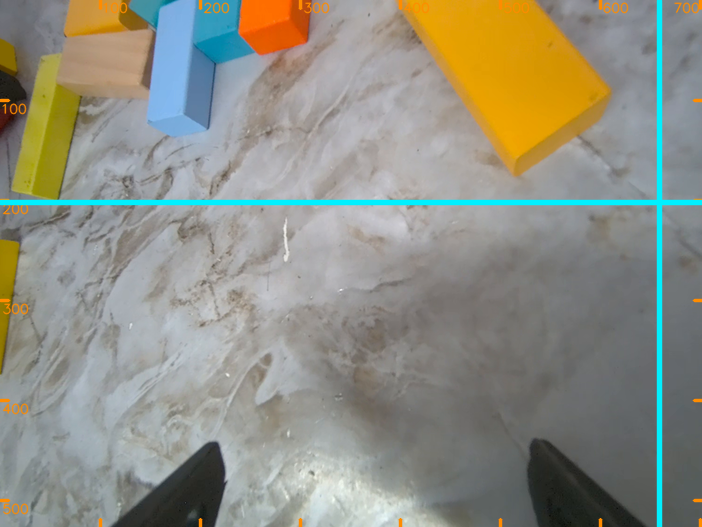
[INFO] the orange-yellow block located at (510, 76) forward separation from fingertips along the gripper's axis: 0.051 meters.
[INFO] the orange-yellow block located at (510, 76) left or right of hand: Right.
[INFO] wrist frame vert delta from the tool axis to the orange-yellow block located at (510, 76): Up 0.096 meters.
